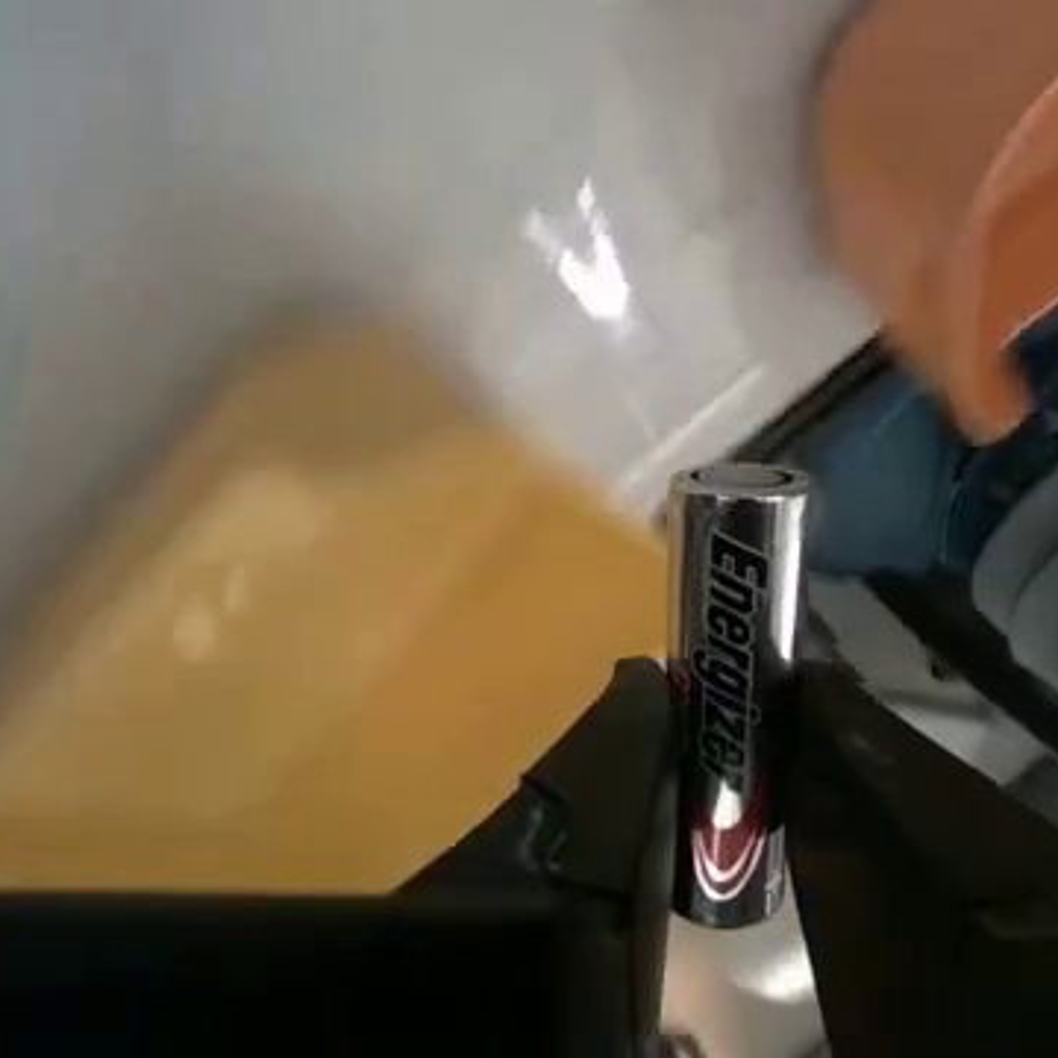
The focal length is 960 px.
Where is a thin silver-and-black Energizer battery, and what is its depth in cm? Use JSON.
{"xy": [736, 501], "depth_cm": 8.3}
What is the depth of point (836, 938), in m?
0.075
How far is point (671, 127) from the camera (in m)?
0.207
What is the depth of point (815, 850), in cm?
8.0
